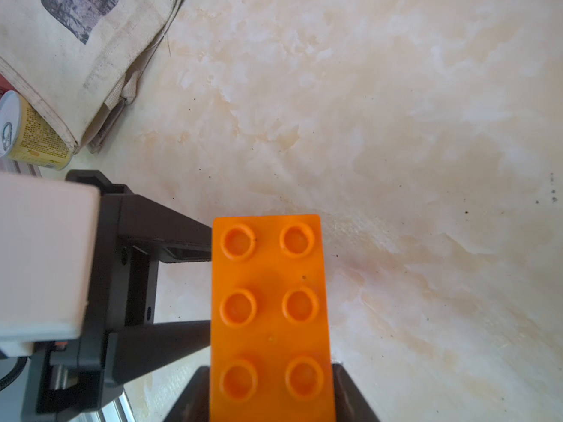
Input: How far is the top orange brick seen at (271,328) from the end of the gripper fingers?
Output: 1.1 in, roughly.
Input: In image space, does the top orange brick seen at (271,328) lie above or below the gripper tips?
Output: In the 2D image, the top orange brick seen at (271,328) is above the gripper tips.
